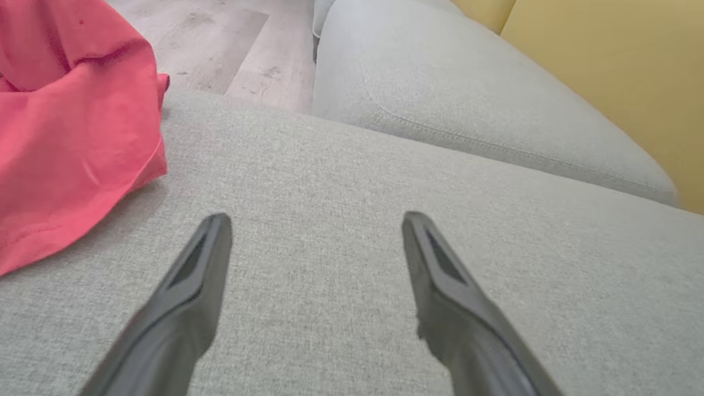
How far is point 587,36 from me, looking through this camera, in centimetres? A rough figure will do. ~113 centimetres.
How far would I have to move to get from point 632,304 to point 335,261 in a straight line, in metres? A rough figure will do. ~0.20 metres.
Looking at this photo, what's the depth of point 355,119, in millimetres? ~659 millimetres.
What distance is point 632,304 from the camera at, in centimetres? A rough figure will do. ~29 centimetres.
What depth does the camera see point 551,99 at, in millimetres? ~816 millimetres.
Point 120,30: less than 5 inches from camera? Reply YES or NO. NO.
